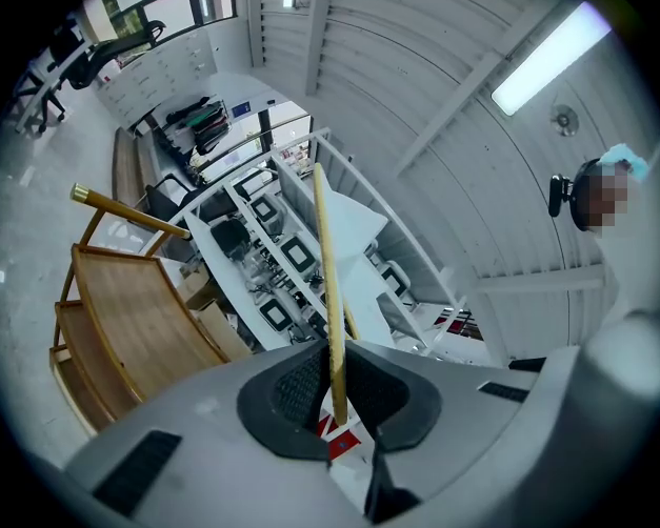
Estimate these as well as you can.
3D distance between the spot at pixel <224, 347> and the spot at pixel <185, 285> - 51 cm
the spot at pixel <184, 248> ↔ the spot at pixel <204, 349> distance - 155 cm
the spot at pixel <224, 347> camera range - 82 cm
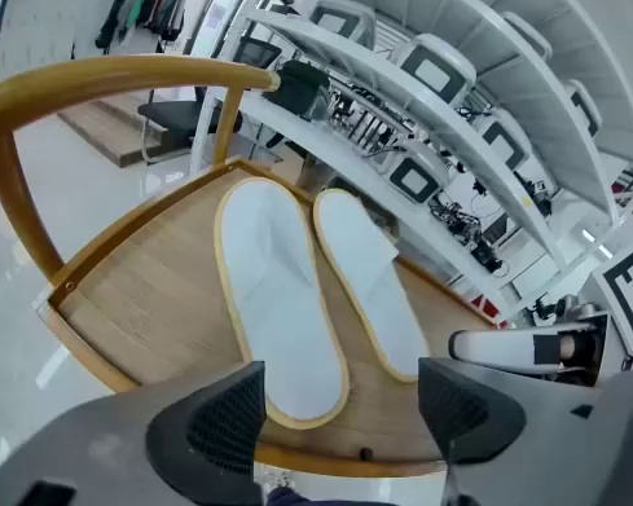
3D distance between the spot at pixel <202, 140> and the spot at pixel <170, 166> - 63 cm
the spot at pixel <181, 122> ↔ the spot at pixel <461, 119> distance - 130 cm
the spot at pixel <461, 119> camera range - 49 cm
